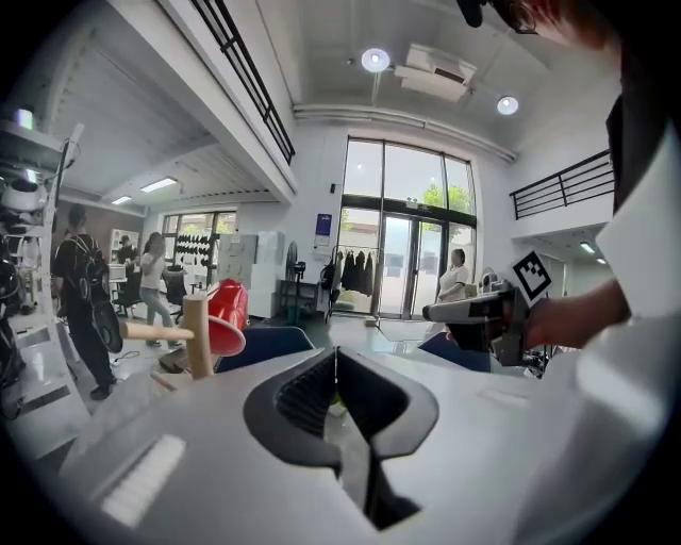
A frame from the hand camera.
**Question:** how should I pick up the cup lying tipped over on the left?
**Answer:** gently, by its side walls, without squeezing hard

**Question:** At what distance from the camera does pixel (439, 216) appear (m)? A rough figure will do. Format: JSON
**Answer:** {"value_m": 3.4}

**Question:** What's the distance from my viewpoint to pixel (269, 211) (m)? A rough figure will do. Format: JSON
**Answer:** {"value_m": 3.3}

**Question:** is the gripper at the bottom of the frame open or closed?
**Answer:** closed or nearly so, tips together

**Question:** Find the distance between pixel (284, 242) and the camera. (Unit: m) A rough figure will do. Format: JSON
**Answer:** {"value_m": 3.3}

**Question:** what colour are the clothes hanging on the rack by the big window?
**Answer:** black or very dark

